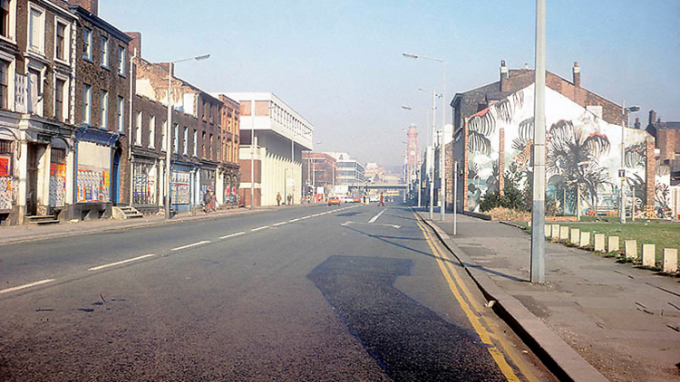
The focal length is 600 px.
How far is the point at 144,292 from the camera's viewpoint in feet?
27.7

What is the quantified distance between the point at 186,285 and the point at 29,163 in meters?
20.4

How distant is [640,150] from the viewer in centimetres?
4616

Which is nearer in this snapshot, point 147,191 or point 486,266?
point 486,266

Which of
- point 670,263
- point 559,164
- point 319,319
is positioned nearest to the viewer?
point 319,319

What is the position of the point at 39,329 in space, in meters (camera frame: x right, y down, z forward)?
(-3.08, 1.42, 6.13)

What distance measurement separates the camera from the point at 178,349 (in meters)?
5.46

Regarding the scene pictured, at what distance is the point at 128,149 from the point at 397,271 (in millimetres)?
27713

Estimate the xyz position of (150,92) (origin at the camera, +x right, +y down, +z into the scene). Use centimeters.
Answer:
(-1329, -688, 4184)

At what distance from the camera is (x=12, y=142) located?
2400 centimetres

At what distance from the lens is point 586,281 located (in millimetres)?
10148

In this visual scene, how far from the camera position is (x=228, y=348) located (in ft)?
18.1

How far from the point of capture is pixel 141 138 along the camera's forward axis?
3797 cm

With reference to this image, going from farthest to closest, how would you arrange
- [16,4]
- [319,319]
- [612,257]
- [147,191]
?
1. [147,191]
2. [16,4]
3. [612,257]
4. [319,319]

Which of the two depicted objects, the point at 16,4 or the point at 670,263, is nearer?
the point at 670,263

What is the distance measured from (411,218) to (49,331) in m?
34.1

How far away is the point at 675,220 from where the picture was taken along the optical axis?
41.6 metres

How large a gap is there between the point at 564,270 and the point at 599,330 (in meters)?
5.63

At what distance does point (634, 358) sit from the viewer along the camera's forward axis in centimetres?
537

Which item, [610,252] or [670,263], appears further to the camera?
[610,252]

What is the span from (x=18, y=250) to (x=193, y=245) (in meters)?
4.17

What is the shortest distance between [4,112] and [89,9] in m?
11.0

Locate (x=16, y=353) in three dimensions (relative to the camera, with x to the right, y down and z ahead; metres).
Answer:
(-2.81, 1.41, 5.20)
